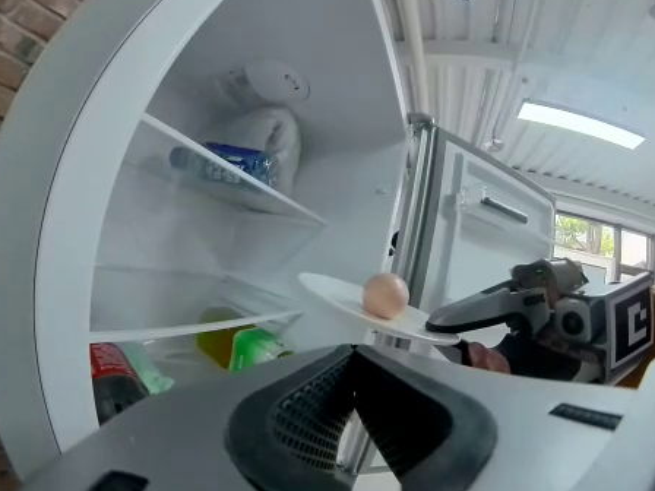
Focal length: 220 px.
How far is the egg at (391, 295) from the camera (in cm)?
19.1
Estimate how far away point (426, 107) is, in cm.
176.5
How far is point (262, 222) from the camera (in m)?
0.544
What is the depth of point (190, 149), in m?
0.187
